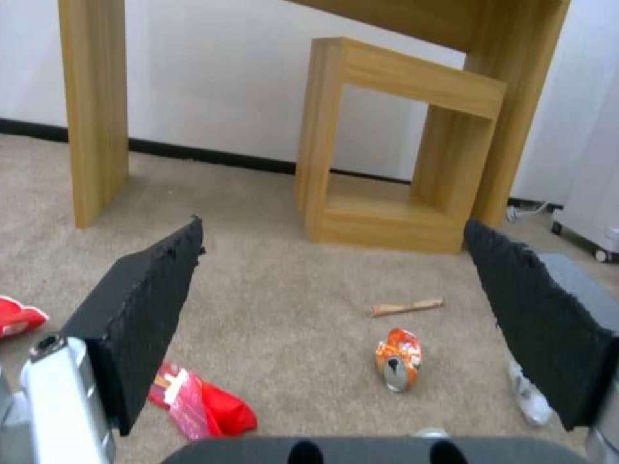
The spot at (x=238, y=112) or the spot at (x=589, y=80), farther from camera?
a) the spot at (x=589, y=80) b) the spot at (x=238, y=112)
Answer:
a)
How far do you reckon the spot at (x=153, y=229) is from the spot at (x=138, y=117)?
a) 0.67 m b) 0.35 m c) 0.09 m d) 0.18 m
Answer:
a)
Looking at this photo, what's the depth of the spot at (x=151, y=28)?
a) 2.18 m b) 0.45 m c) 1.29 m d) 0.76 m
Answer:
c)
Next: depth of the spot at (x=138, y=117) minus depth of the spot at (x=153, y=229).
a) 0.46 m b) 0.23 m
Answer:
a)
